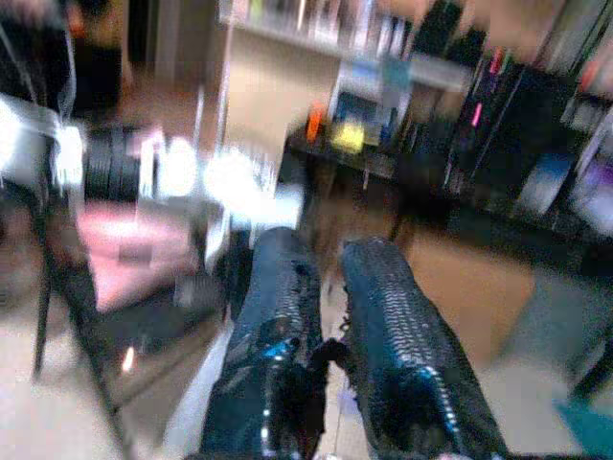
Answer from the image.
Distance from the point at (299, 142) to the point at (12, 175), in metres? Round it. 0.99 m
What's the range from the camera to the point at (22, 164), in metres? Round it. 0.31 m
From the camera, how far is the point at (514, 64), in metres? Round it. 1.09 m
what is distance of the point at (28, 186) to the camera
Use metres. Round it. 0.31 m
Check whether the distance from the camera to the point at (173, 191) is below 0.2 m. No
Measure how far the point at (514, 64) and the point at (28, 186) are from each other. Use metres. Round it. 1.21 m
How far away from the viewer does the point at (12, 175) sit, in metres? Round it. 0.30 m
Given the point at (299, 142) and the point at (96, 290), return the one farther from the camera. The point at (299, 142)
